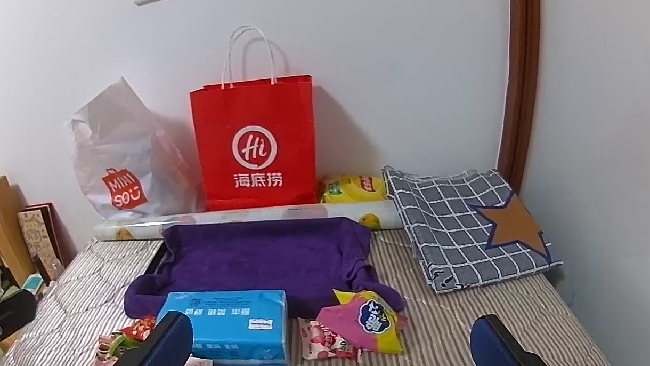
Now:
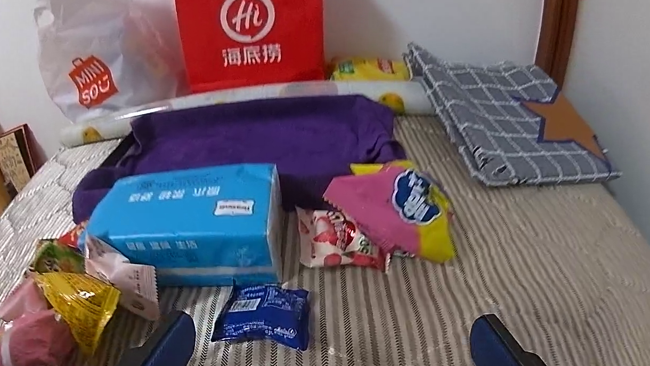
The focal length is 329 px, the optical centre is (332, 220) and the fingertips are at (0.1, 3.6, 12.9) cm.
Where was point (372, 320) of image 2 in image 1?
out of view
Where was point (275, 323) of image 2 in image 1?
out of view
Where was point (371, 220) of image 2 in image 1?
[346, 333]
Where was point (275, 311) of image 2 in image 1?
out of view
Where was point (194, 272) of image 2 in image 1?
[232, 362]
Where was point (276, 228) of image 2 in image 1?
[286, 334]
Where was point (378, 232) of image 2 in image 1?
[350, 339]
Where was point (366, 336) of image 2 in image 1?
out of view
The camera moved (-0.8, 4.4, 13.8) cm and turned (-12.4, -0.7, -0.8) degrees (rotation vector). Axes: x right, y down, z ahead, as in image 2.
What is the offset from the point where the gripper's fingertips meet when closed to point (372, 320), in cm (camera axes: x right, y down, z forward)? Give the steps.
Match in image 1: out of view, so can't triangulate
Depth by eye: about 21.2 cm
Right of the camera: about 2.7 cm
Down from the camera: about 6.7 cm
Offset = (right, down, depth) - fingertips = (2.7, 6.7, 21.2) - (0.1, 3.6, 12.9) = (2.6, 3.1, 8.3) cm
Is that point where the fingertips would close? no
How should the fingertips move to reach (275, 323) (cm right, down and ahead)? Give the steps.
Match in image 1: out of view, so can't triangulate
Depth by eye: about 19.3 cm
Right of the camera: about -3.5 cm
Down from the camera: about 6.3 cm
Offset = (right, down, depth) - fingertips = (-3.5, 6.3, 19.3) - (0.1, 3.6, 12.9) = (-3.6, 2.7, 6.4) cm
Is that point where the fingertips would close? no
